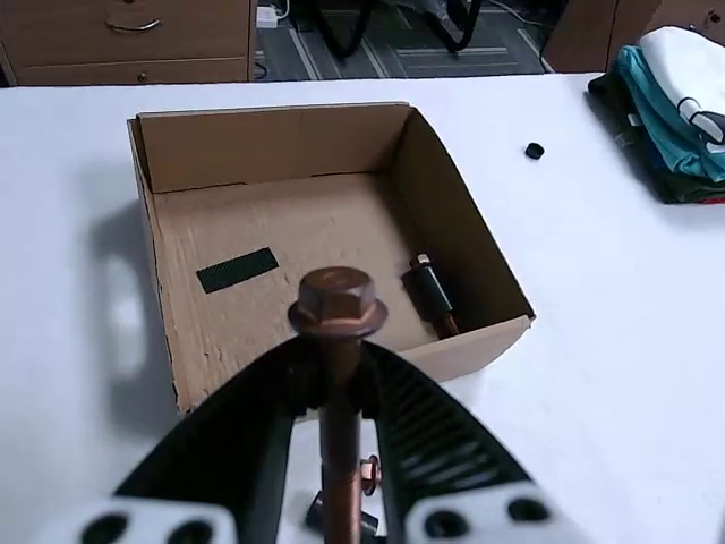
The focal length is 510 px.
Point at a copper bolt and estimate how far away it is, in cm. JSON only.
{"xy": [338, 311], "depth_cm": 10.2}
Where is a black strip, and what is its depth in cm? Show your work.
Position in the image: (235, 271)
Endpoints: (201, 282), (274, 258)
Span in the image = sqrt((274 - 201)^2 + (282 - 258)^2) = 77 px
Real span ≈ 5.0 cm
Depth = focal length * real span / span in the image = 510 * 5.0 / 77 = 33.1 cm
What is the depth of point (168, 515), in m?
0.075
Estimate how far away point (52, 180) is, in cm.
34.9
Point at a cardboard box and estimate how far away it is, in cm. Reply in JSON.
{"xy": [354, 186], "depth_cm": 40.4}
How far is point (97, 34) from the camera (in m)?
1.144
